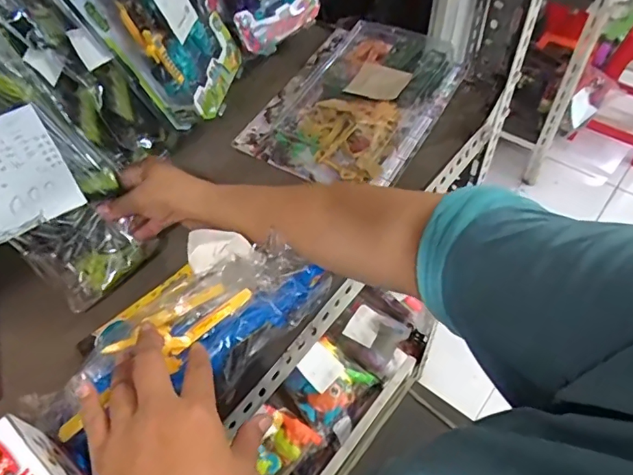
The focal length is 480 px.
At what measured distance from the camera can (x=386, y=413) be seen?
3.512ft

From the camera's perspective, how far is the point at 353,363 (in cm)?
85.8

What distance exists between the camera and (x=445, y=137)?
0.630 meters

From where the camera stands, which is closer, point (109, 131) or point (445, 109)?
point (109, 131)

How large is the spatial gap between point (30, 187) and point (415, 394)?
36.15 inches

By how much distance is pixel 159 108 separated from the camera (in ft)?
1.960

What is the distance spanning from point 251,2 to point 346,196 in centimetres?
42.4

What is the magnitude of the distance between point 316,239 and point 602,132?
1.789 m

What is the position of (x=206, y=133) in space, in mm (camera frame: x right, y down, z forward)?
(-144, -136, 632)

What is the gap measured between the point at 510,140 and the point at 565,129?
18.3 cm

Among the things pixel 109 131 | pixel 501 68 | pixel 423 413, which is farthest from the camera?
pixel 423 413

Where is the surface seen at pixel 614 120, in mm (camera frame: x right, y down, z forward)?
(1272, -501, 2072)

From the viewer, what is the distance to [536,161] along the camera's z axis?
5.828 feet

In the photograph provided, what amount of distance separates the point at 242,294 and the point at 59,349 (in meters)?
0.208

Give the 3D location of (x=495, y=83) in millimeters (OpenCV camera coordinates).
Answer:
(237, -204, 644)

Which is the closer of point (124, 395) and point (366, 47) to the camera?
point (124, 395)

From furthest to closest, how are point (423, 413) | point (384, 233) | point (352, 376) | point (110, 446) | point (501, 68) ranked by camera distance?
1. point (423, 413)
2. point (352, 376)
3. point (501, 68)
4. point (384, 233)
5. point (110, 446)

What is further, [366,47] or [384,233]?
[366,47]

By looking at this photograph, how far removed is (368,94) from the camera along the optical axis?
0.591 m

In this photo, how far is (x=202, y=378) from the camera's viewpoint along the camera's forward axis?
0.324 meters

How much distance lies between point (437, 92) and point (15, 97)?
1.618ft

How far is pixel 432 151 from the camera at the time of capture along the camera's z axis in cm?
61.2

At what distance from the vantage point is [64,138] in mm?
443
